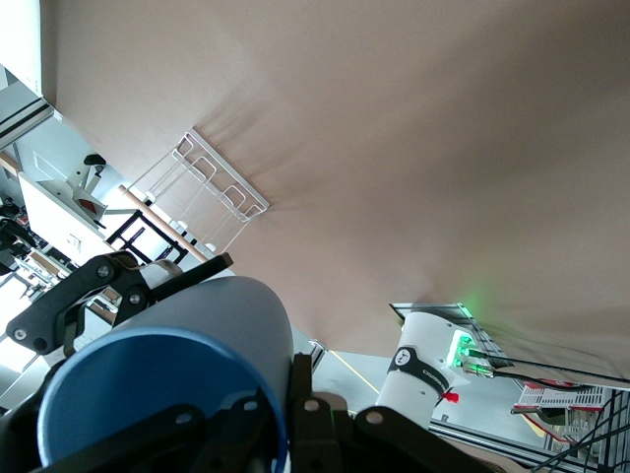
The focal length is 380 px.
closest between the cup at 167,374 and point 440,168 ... cup at 167,374
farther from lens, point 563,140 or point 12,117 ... point 12,117
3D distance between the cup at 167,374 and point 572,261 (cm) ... 57
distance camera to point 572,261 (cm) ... 55
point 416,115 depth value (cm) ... 50
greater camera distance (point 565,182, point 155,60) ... point 155,60
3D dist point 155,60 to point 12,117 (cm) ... 62
